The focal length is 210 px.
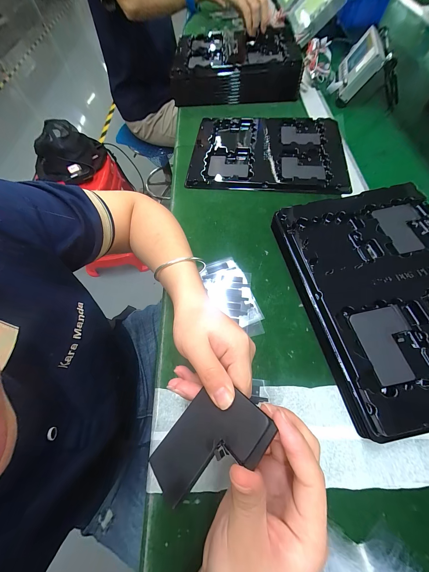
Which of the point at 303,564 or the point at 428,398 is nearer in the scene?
the point at 303,564

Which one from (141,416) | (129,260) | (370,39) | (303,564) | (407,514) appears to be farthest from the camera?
(129,260)

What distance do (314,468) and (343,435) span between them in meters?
0.14

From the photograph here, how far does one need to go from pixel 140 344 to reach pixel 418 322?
474 mm

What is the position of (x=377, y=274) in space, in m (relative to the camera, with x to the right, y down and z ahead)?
(0.198, -0.015, 0.261)

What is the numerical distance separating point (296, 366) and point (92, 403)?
25.0cm

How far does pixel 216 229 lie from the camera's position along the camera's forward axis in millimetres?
362

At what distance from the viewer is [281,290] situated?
0.994ft

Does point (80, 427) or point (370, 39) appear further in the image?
point (370, 39)

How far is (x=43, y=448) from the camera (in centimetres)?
20.4

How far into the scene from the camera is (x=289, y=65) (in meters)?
0.48

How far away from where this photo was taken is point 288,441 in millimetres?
125

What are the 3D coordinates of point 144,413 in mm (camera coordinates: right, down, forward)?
(-137, 250, 422)

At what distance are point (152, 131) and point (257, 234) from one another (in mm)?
902

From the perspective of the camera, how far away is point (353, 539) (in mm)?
191

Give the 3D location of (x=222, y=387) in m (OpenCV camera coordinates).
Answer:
(0.005, 0.072, 0.152)

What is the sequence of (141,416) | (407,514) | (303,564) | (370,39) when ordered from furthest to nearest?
(370,39) > (141,416) > (407,514) > (303,564)

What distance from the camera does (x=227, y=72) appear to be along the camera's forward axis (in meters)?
0.50

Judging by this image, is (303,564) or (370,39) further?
(370,39)

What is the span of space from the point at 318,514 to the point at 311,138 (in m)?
0.55

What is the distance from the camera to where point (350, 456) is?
0.715 feet

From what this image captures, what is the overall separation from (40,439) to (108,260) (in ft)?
3.34

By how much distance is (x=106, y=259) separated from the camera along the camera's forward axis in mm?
1085
